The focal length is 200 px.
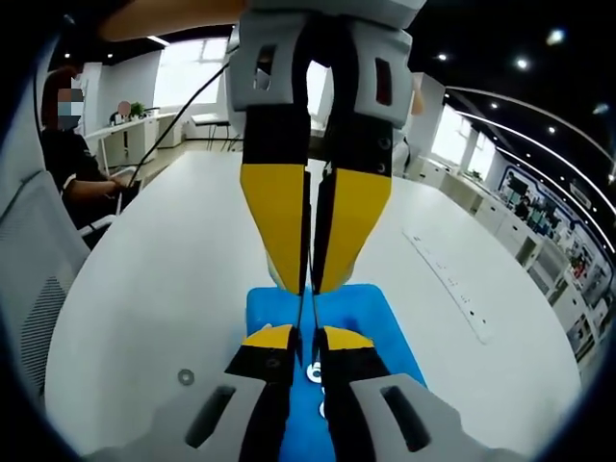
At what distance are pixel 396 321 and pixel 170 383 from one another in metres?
0.200

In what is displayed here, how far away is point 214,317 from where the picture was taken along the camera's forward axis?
0.173m

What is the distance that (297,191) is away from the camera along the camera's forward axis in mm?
61

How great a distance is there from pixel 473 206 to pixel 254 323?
341.2 cm

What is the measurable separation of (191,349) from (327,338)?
13.5 cm

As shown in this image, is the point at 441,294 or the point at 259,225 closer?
the point at 259,225

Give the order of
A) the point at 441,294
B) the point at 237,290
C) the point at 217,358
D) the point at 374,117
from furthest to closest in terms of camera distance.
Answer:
1. the point at 441,294
2. the point at 237,290
3. the point at 217,358
4. the point at 374,117

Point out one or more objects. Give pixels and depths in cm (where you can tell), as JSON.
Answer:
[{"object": "person", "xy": [68, 154]}, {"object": "washer", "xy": [316, 371]}, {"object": "container", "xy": [375, 318], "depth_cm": 17.3}]

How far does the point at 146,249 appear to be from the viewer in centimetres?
21.1

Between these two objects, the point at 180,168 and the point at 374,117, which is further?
the point at 180,168

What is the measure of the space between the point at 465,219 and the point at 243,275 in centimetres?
79.6

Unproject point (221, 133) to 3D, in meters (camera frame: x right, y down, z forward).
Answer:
(-1.901, -2.191, 3.684)

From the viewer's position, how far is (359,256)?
30.4 cm

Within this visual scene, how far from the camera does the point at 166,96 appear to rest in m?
2.827

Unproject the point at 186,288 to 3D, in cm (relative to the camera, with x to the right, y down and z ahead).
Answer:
(-13.7, 5.9, 18.9)

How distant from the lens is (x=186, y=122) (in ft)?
10.931

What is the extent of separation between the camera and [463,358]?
16.8cm

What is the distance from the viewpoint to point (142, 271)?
0.600ft
